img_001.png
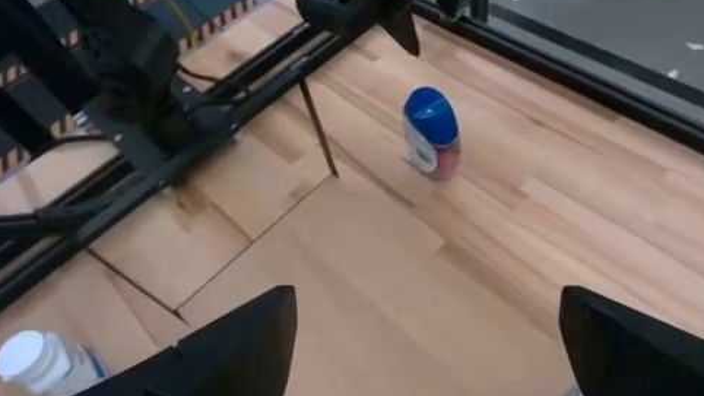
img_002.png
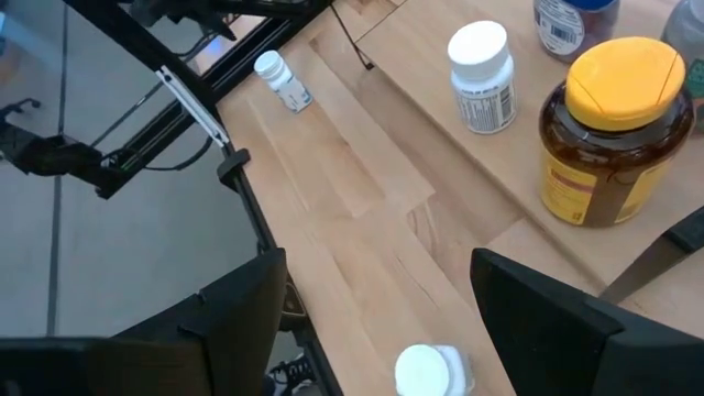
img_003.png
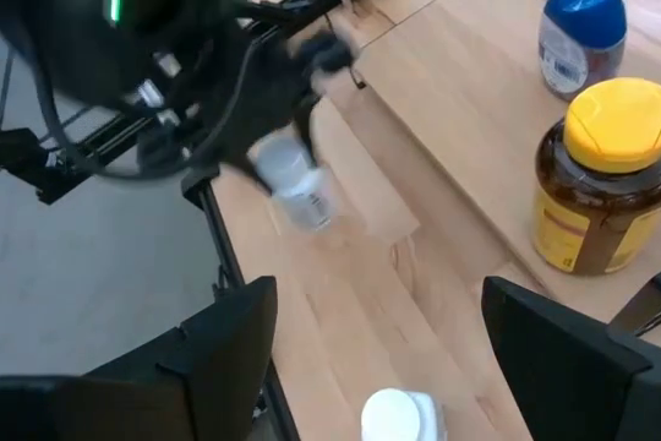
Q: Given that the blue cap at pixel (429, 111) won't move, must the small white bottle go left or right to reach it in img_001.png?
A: right
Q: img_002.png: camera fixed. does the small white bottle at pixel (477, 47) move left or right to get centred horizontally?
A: left
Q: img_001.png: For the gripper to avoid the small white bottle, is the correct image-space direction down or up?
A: up
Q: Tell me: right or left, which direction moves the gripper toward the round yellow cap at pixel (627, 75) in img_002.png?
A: right
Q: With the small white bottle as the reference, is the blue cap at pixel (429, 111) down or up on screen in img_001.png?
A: up
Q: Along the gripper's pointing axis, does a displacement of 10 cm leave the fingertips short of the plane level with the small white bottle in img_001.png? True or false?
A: true
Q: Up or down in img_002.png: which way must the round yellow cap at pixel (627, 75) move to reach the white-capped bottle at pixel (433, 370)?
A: down
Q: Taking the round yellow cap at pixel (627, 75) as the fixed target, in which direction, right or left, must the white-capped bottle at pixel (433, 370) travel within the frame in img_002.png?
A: right
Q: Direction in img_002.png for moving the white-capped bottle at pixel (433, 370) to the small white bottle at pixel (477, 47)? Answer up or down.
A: up
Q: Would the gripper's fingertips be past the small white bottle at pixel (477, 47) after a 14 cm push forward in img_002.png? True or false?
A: false
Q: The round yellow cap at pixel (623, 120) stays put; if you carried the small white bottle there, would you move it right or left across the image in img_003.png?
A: right
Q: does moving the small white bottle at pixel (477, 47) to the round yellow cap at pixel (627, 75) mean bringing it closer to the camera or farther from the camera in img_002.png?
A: closer
